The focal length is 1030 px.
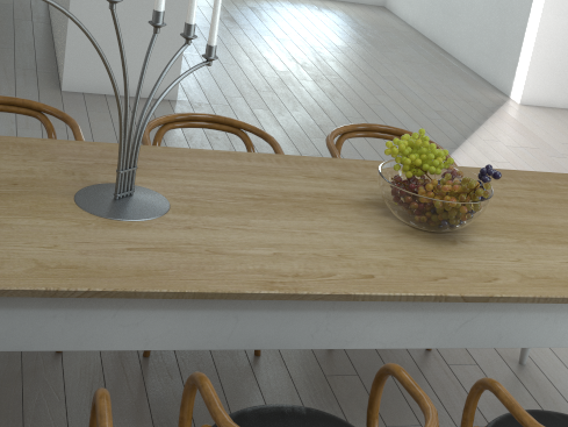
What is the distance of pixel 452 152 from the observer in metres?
6.55

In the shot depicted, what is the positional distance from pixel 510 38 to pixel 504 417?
5.86 m

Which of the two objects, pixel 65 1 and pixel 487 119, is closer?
pixel 65 1

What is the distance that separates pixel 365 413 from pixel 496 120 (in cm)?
426

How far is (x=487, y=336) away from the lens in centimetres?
288

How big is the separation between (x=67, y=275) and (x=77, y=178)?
2.03ft

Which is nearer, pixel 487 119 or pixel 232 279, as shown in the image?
pixel 232 279

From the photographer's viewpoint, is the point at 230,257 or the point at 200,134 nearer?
the point at 230,257

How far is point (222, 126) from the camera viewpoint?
4096mm

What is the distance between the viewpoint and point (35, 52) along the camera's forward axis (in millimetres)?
7125

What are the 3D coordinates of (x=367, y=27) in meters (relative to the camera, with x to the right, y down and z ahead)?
(0.80, -1.78, 9.78)

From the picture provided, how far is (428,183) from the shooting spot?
317 cm

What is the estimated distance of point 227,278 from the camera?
264 cm

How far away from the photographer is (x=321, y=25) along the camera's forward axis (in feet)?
31.2

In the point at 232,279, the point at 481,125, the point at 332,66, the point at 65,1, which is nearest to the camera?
the point at 232,279

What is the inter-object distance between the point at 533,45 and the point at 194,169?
5159 millimetres

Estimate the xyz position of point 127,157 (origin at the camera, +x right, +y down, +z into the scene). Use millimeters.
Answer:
(-434, -157, 2931)

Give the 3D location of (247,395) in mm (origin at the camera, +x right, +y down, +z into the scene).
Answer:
(-120, 625, 3638)

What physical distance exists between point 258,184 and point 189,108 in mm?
3338

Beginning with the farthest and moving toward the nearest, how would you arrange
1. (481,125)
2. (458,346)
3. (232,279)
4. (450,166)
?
(481,125) → (450,166) → (458,346) → (232,279)

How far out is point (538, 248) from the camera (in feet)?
10.3

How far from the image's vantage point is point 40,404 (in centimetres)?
343

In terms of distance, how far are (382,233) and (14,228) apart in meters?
1.04
